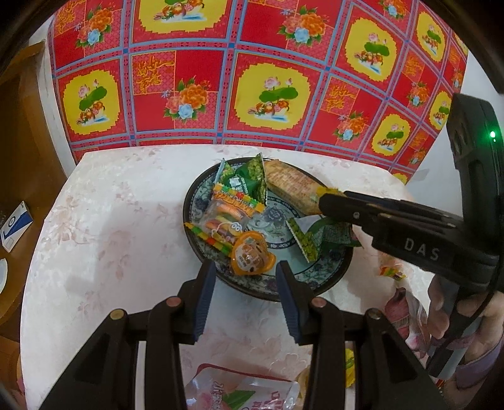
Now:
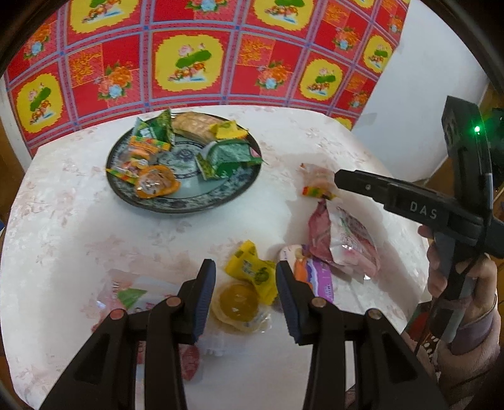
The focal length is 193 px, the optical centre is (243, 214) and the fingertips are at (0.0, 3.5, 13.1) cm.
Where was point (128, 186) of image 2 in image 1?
[214, 251]
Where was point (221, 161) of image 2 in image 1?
[323, 241]
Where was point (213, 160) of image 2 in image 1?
[318, 240]
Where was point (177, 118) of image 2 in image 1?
[265, 166]
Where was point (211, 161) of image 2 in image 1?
[315, 240]
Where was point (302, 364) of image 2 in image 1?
out of view
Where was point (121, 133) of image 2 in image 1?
[198, 172]
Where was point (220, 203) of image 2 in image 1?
[320, 291]
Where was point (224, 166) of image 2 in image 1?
[323, 245]
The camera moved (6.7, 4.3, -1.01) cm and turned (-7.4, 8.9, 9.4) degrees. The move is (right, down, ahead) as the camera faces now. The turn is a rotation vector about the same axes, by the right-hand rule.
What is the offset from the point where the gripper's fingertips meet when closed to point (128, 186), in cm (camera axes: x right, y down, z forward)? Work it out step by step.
Match in image 1: (214, 251)
Lens distortion: too large to triangulate
Depth ~ 16.5 cm
Right of the camera ~ -11.3 cm
Down from the camera ~ -2.8 cm
Offset = (right, down, depth) - fingertips = (-11.3, -2.8, 16.5) - (0.0, 3.5, 13.1) = (-11.3, -6.3, 3.4) cm
Is that point where the fingertips would close? no
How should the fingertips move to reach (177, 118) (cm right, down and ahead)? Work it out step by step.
Match in image 1: (265, 166)
Lens distortion: too large to triangulate
Depth ~ 22.3 cm
Right of the camera ~ -8.8 cm
Down from the camera ~ -12.9 cm
Offset = (right, down, depth) - fingertips = (-8.8, -12.9, 22.3) - (0.0, 3.5, 13.1) = (-8.8, -16.4, 9.2) cm
Is that point where the fingertips would close? no
